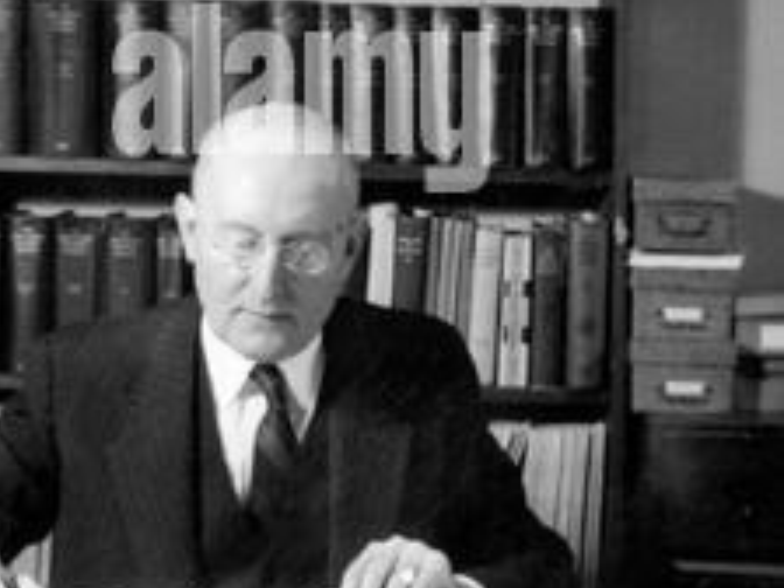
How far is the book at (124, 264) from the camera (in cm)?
321.9
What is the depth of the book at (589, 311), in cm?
318.2
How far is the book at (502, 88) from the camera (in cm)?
319.7
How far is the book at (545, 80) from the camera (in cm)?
319.1
